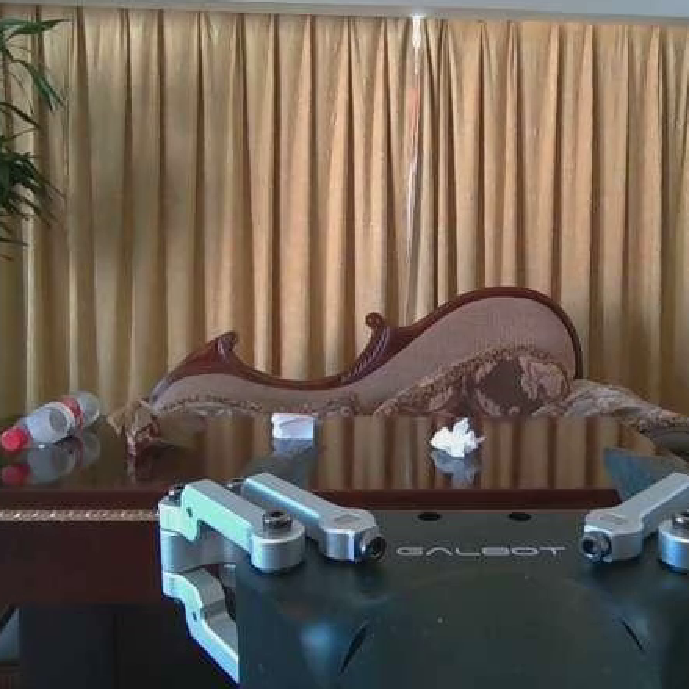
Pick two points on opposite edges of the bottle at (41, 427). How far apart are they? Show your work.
Physical size: about 11.0 cm
Opposite edges: (3, 446), (71, 413)
Size in pixels = sqrt((71 - 3)^2 + (446 - 413)^2) = 76 px
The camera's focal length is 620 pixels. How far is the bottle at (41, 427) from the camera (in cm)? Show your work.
Depth = focal length * physical size / size in pixels = 620 * 11.0 / 76 = 89.7 cm
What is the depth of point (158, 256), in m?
2.864
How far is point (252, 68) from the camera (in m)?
2.856
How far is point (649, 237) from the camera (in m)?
2.991
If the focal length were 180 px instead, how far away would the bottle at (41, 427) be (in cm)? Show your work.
Depth = focal length * physical size / size in pixels = 180 * 11.0 / 76 = 26.1 cm
